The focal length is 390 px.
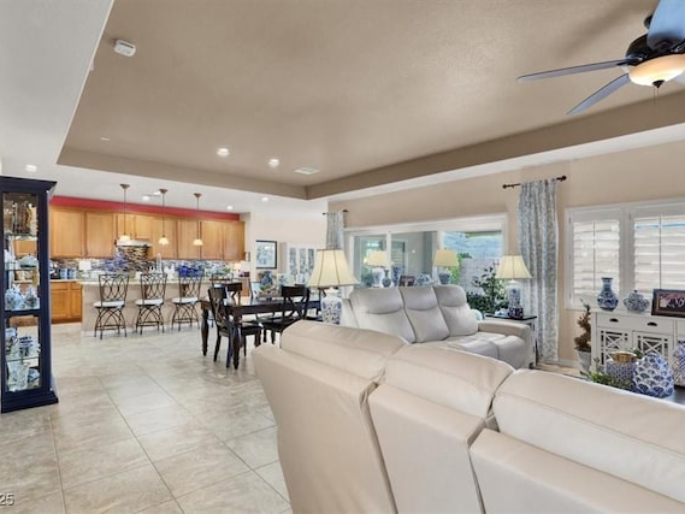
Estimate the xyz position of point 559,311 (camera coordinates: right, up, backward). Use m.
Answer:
(2.72, -0.68, -5.03)

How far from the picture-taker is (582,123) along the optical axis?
427 centimetres

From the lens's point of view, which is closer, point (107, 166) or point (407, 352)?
point (407, 352)

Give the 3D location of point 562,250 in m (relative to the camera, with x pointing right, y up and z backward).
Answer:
(2.76, 0.08, -5.02)

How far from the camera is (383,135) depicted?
470 cm

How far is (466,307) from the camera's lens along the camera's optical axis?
14.6ft

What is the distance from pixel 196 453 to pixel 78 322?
716cm

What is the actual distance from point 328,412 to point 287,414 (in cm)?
38

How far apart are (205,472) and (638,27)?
3.87 m

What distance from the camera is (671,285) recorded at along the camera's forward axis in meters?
4.23

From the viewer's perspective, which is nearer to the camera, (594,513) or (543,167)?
(594,513)

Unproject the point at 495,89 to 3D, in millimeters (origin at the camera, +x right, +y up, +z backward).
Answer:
(1326, 1456, -3464)

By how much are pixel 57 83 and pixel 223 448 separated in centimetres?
276

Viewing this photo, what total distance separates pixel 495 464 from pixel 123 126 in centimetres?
471

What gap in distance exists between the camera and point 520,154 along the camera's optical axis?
15.6 feet

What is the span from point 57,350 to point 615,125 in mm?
7397

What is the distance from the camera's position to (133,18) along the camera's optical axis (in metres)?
2.39

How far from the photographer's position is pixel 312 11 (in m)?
2.35

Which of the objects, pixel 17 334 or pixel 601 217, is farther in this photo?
pixel 601 217

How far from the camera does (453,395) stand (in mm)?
1103

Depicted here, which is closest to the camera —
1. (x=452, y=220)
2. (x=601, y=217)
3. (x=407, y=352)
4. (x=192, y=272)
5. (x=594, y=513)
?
(x=594, y=513)

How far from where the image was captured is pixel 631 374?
239 cm

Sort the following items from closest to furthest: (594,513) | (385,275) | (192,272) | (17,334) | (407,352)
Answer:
(594,513) < (407,352) < (17,334) < (385,275) < (192,272)
